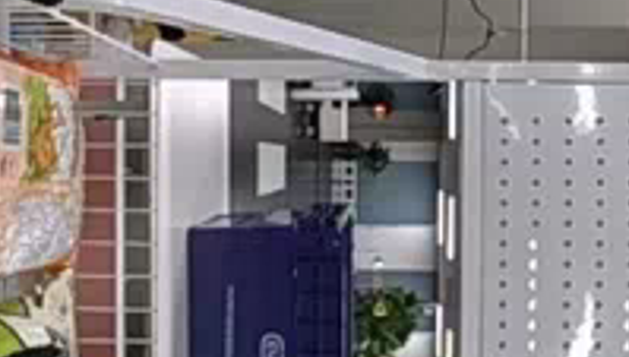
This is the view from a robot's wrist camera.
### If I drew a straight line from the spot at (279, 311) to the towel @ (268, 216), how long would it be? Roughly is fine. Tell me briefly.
I can't see the towel here.

